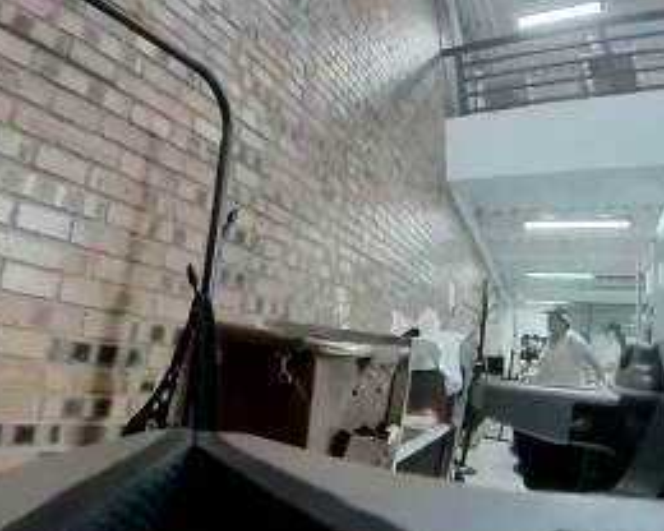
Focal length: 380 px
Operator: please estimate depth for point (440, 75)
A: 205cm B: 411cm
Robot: B: 411cm
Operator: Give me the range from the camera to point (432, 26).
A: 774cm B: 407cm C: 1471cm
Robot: B: 407cm
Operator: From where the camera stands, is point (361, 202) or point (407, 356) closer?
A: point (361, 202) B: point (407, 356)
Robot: B: point (407, 356)
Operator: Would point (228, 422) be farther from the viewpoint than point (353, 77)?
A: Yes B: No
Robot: B: No
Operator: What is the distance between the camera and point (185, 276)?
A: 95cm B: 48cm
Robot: A: 95cm
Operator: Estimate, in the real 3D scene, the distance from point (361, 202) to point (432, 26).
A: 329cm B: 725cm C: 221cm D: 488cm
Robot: A: 329cm
